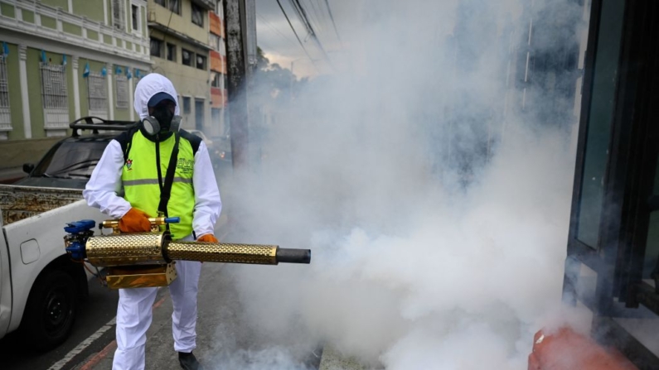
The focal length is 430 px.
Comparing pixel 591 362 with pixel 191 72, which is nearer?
pixel 591 362

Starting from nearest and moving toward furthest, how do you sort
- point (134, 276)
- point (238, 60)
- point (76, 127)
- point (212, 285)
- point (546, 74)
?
point (134, 276), point (546, 74), point (212, 285), point (76, 127), point (238, 60)

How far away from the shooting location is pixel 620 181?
1.56 metres

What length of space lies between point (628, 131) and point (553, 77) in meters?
1.70

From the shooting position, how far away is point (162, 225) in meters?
2.34

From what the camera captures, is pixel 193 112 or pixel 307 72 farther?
pixel 193 112

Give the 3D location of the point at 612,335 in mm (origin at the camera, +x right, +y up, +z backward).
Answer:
(1085, -577, -1638)

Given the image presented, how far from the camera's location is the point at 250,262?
1875 mm

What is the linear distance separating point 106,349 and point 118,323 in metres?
1.13

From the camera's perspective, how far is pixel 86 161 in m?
5.04

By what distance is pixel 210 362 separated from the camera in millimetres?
2977

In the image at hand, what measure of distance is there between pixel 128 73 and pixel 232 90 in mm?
14514

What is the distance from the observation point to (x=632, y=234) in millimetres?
1555

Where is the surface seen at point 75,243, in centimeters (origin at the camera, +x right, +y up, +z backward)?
(-130, -30, -219)

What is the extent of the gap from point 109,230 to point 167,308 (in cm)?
88

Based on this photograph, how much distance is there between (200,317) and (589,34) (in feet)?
11.2

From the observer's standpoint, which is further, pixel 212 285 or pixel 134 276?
pixel 212 285

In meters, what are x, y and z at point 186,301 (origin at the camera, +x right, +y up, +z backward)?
(-0.91, -0.75, -2.74)

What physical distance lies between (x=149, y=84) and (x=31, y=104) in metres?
13.5

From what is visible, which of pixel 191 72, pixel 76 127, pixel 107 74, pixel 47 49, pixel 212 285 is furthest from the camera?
pixel 191 72

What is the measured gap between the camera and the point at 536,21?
2.99m

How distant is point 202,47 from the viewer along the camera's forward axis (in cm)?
2866

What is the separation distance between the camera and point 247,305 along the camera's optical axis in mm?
3873
